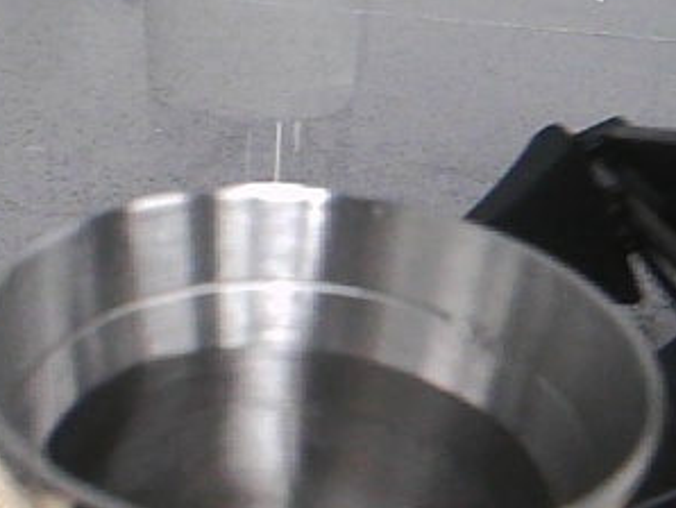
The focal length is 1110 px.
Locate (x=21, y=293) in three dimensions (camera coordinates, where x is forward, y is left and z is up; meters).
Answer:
(0.083, 0.024, -0.003)

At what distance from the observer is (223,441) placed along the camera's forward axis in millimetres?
100

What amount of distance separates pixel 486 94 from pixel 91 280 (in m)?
0.53

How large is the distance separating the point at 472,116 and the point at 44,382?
503mm

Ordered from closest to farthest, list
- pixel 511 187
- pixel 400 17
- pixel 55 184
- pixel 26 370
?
pixel 26 370 → pixel 511 187 → pixel 55 184 → pixel 400 17

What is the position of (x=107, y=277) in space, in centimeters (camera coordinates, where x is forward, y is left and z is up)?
(9.2, 1.9, -0.2)

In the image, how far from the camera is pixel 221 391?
100 millimetres

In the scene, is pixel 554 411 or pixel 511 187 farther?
pixel 511 187

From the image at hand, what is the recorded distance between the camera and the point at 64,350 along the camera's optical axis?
0.09m

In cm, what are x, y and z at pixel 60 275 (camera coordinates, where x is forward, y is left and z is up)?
(8.7, 2.2, -0.2)

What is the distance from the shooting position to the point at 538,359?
9.4cm

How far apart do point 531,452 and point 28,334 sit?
0.04m

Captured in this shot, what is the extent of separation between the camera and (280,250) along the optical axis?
9.9 centimetres

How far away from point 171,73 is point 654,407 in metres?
0.54

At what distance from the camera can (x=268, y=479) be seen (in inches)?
3.97

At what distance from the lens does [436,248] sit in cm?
9.8

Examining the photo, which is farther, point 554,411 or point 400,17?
point 400,17

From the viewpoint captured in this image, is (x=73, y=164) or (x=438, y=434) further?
(x=73, y=164)

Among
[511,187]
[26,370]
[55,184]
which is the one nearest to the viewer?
[26,370]

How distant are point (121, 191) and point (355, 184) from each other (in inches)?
3.97

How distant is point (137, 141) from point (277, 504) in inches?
16.73

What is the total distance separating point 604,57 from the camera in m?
0.68

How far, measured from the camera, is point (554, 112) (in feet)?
1.93
